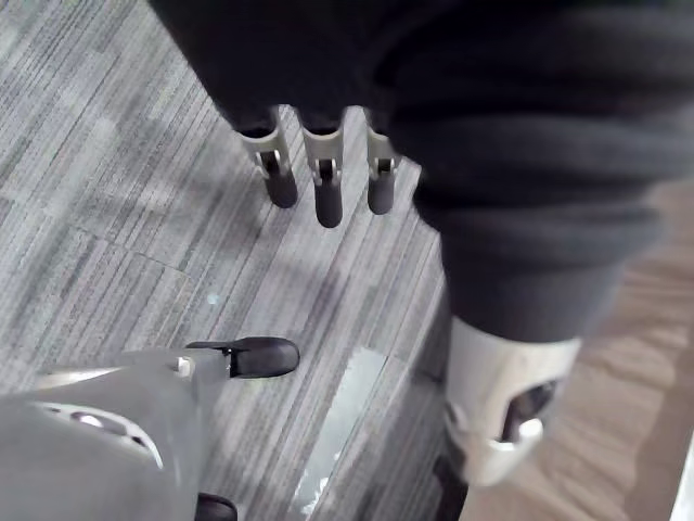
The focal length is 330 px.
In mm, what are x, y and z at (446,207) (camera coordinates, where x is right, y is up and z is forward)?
(17, 12, 62)

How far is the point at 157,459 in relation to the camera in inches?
7.17

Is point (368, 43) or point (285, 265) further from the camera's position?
point (285, 265)

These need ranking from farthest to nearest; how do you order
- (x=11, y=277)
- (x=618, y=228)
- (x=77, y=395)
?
(x=11, y=277) → (x=77, y=395) → (x=618, y=228)

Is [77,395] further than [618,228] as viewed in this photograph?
Yes

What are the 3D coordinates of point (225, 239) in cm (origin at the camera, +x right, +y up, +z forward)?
(-22.0, 5.3, 54.8)

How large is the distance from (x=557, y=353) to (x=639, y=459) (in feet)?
1.112

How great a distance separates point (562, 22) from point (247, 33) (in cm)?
5.9

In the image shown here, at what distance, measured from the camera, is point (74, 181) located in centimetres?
51.5

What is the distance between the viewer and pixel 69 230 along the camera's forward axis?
0.510 meters

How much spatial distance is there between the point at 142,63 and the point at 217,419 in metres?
0.599

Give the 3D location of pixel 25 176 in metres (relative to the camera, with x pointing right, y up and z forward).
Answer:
(-0.515, 0.147, 0.504)

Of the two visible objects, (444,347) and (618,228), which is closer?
(618,228)

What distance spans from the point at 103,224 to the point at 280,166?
524 mm

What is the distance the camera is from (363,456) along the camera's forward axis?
572 millimetres

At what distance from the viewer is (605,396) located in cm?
33.5

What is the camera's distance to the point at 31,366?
19.14 inches

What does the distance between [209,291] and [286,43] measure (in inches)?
20.81

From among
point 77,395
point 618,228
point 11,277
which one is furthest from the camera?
point 11,277

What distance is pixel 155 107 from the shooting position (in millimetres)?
539

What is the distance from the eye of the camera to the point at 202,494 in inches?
20.51

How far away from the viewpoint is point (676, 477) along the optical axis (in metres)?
0.255

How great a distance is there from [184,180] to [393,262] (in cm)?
37.9
